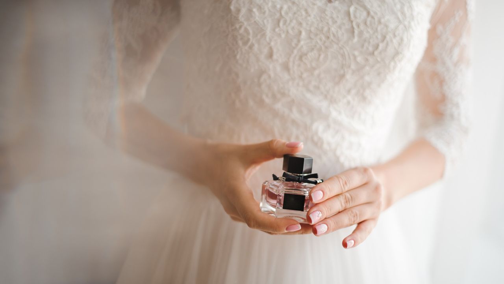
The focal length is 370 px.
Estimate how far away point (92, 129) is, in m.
0.48
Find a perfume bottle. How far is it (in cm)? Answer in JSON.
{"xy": [290, 189], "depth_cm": 44.6}
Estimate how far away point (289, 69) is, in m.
0.53
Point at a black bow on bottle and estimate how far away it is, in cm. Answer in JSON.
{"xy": [300, 178], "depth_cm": 43.8}
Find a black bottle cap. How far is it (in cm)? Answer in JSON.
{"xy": [298, 163], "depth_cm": 42.8}
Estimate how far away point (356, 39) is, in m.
0.54
